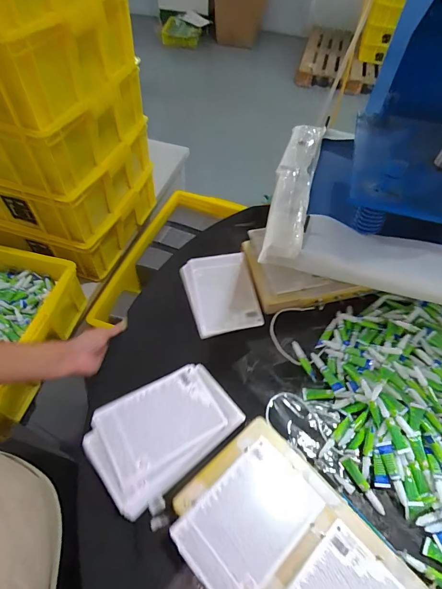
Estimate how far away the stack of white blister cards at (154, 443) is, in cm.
51.2
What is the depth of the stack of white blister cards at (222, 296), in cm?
66.5
